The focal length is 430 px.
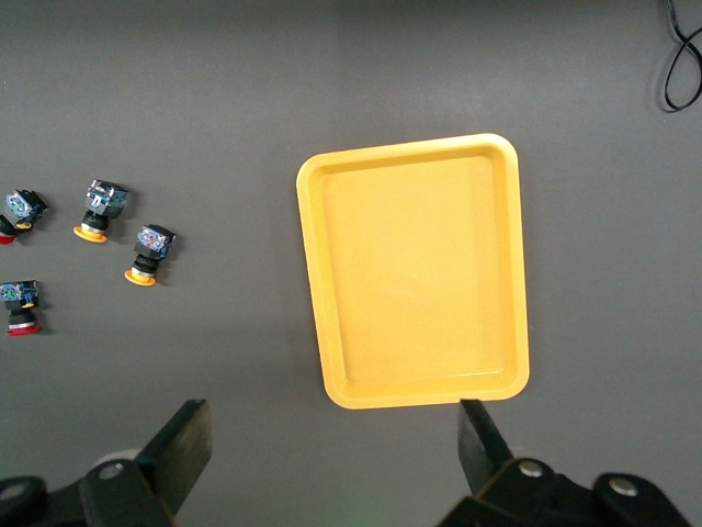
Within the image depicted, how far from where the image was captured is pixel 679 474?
1.867 feet

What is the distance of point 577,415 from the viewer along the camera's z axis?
56.9 centimetres

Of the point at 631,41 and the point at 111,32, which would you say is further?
the point at 111,32

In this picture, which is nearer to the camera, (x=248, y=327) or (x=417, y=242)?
(x=417, y=242)

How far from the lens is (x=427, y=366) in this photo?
0.58 m

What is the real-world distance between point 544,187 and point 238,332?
17.65 inches

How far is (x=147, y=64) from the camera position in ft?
1.79

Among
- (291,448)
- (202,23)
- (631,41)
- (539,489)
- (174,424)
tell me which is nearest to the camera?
(539,489)

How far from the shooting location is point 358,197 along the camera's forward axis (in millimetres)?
544

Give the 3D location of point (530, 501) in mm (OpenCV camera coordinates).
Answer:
(38, 51, 92)

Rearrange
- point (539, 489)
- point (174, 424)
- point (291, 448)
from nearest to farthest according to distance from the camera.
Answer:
point (539, 489) → point (174, 424) → point (291, 448)

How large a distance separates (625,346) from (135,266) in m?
0.66

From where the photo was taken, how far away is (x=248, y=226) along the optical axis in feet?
1.87

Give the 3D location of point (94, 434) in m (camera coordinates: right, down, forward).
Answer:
(-0.402, 0.262, 0.651)

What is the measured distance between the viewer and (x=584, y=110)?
50.4cm

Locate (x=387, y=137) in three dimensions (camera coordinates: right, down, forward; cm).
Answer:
(4.2, -15.9, 53.2)

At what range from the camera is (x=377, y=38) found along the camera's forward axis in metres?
0.51

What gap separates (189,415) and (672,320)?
0.61m

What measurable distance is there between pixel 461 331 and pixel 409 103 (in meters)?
0.30

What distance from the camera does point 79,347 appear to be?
628mm

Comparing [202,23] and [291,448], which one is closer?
[202,23]

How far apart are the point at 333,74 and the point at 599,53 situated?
0.31 meters

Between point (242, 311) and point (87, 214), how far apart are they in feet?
0.79
